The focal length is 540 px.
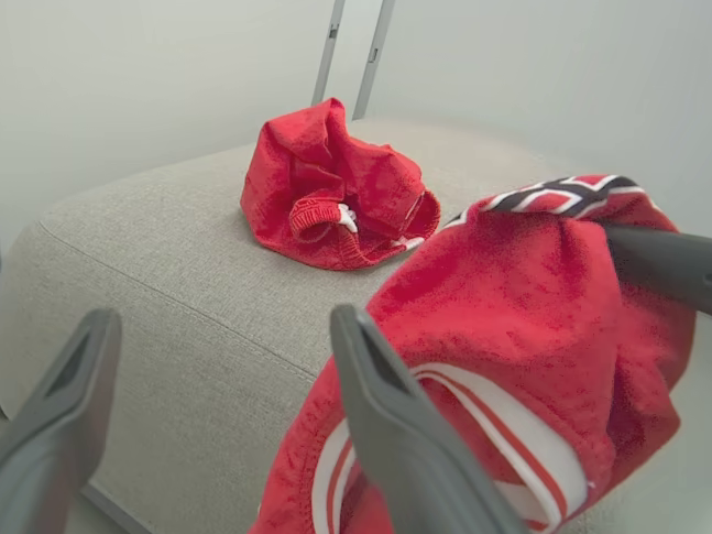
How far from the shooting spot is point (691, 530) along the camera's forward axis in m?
0.818

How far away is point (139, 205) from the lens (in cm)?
49.2

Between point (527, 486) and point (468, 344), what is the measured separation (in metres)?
0.048

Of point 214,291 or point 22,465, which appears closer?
point 22,465

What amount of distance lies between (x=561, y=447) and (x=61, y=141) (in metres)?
0.823

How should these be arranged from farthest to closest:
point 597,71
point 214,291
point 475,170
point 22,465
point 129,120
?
point 597,71, point 129,120, point 475,170, point 214,291, point 22,465

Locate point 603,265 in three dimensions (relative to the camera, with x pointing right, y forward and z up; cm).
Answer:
(7.6, 18.4, 0.0)

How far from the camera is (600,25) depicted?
4.018ft

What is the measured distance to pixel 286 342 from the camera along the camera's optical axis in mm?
379

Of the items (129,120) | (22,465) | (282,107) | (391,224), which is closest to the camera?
(22,465)

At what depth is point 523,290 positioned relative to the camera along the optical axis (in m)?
0.190

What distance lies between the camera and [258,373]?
37.1 cm

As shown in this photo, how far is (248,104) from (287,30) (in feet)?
0.640

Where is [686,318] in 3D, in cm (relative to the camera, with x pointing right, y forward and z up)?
(10.9, 20.1, -1.8)

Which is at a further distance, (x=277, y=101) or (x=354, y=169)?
(x=277, y=101)

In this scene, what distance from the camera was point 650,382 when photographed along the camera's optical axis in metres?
0.191

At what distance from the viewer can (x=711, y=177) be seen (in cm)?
122.3

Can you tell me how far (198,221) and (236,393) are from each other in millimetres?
177

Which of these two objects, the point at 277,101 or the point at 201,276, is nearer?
the point at 201,276

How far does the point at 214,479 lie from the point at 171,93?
2.597 ft

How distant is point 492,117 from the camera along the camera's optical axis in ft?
4.536

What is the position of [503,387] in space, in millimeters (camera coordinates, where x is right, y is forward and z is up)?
(46, 180, -38)

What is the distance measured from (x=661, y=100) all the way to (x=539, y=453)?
124.4 cm
